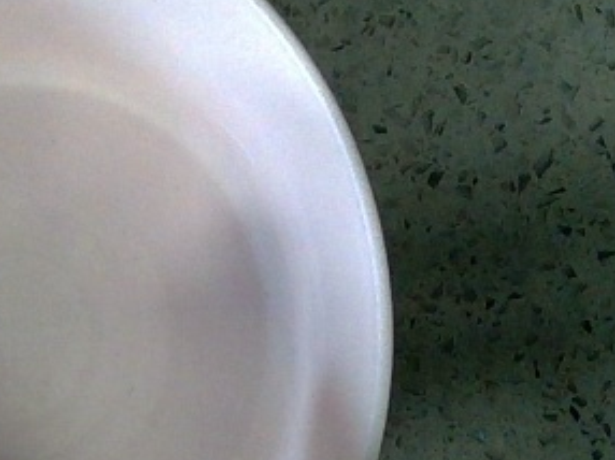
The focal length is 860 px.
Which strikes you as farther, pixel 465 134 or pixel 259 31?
pixel 465 134

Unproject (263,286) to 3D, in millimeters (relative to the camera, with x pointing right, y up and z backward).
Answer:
(-7, -9, -133)

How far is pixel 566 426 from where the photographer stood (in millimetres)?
133

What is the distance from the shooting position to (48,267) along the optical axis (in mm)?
135

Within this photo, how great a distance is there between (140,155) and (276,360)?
0.130ft

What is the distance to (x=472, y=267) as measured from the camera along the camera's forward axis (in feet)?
0.450

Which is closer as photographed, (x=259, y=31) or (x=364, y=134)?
(x=259, y=31)

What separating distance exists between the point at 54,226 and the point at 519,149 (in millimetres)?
75

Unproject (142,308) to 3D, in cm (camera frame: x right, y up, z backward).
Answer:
(-2.6, -1.2, -13.4)

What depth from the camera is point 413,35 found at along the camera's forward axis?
0.143 m

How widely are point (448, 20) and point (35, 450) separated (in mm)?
95

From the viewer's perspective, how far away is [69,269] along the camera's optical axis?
0.135 metres

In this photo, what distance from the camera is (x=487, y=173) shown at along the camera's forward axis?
0.139 metres

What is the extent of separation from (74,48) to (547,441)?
0.095m

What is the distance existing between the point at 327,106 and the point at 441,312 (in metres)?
0.057

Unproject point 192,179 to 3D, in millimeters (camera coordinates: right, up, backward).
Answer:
(-19, 8, -137)

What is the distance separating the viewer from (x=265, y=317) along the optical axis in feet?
0.434

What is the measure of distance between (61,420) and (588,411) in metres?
0.081

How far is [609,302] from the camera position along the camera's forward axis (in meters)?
0.136

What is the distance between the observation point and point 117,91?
13.8cm
